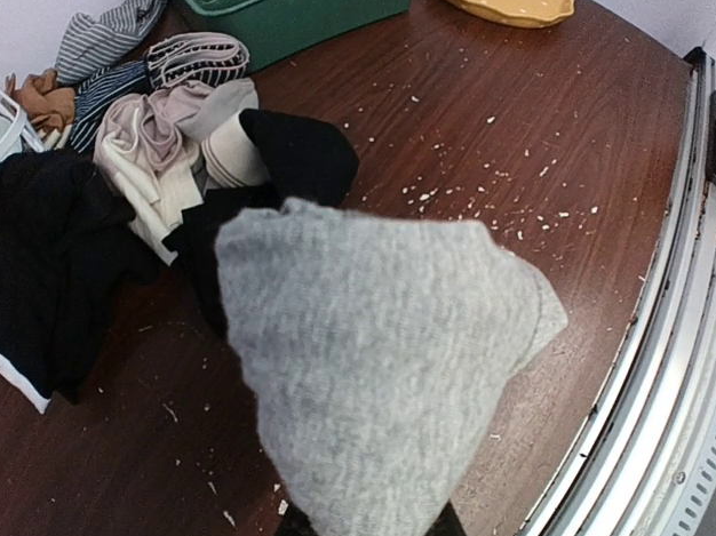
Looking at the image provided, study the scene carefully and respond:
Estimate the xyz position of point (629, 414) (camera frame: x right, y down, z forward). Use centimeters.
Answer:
(19.9, 10.6, 21.9)

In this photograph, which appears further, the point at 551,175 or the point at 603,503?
the point at 551,175

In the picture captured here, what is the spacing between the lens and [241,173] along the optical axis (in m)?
0.24

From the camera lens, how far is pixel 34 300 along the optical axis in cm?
19.6

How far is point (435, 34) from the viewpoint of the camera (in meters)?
0.35

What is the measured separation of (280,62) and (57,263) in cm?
26.6

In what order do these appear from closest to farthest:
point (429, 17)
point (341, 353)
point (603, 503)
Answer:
point (341, 353) → point (603, 503) → point (429, 17)

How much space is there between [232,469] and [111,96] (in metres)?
0.32

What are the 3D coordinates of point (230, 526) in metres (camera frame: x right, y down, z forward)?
(-0.083, 0.165, 0.199)

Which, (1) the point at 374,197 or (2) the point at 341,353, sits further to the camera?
(1) the point at 374,197

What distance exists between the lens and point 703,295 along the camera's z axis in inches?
9.66

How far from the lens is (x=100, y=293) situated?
0.698 feet

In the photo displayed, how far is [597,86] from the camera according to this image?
0.33 meters

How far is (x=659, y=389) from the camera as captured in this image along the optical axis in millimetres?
221

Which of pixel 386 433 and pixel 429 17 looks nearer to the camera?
pixel 386 433

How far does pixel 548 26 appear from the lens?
36.3 cm

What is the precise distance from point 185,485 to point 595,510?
0.28 metres

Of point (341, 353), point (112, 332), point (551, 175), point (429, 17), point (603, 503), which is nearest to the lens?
point (341, 353)

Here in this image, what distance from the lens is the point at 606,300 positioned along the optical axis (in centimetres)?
24.7

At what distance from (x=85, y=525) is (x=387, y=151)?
1.232 ft

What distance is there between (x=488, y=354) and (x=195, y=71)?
28.4 cm

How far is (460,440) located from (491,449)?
18.8cm

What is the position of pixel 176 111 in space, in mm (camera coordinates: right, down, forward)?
(-129, -112, 239)
